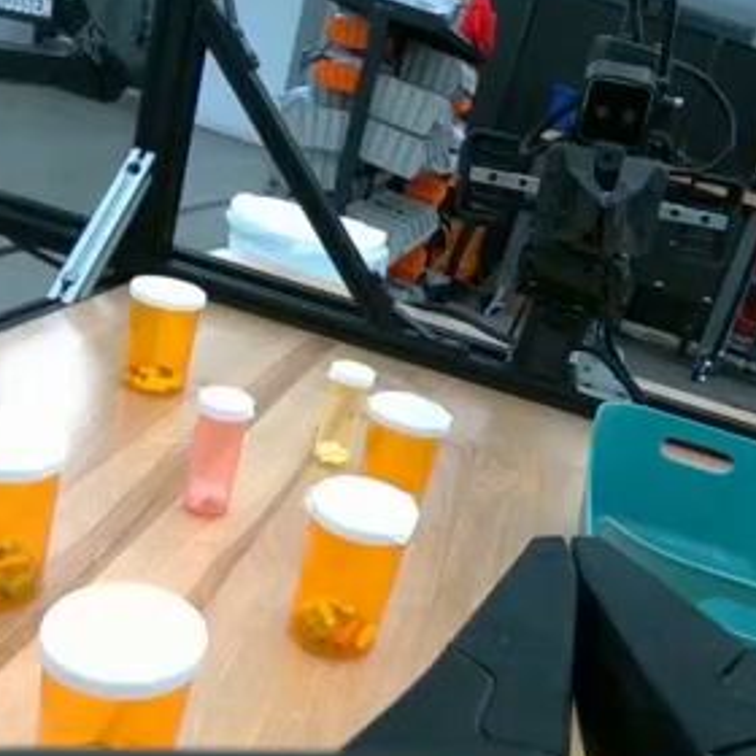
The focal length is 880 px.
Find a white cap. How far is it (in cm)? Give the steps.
Location: (125, 635)
Opposite edges: (39, 642), (206, 642)
Apparent size = 206 - 39 = 167 px
Real size ~ 4.4 cm
Distance = focal length * real size / apparent size = 880 * 4.4 / 167 = 23.2 cm
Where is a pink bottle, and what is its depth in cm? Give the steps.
Location: (225, 403)
Opposite edges: (209, 517), (228, 386)
Apparent size = sqrt((228 - 209)**2 + (517 - 386)**2) = 132 px
Real size ~ 6.7 cm
Distance = focal length * real size / apparent size = 880 * 6.7 / 132 = 44.7 cm
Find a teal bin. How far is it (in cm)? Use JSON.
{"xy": [719, 508], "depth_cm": 55.2}
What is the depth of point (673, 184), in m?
0.581
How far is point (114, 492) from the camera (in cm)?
43.4
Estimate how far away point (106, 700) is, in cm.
22.9
